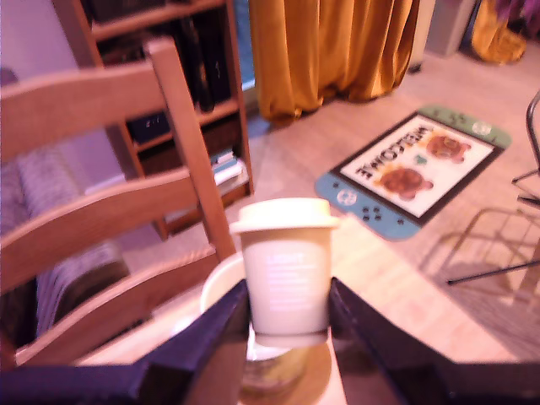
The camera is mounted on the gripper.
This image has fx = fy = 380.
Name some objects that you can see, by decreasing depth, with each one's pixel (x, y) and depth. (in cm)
orange curtain: [491, 39], 218.3 cm
orange curtain: [305, 52], 165.7 cm
welcome door mat: [396, 183], 153.8 cm
wooden bookshelf: [83, 37], 92.5 cm
gray sofa: [39, 181], 69.9 cm
wooden chair: [40, 112], 37.1 cm
white bowl: [267, 369], 24.6 cm

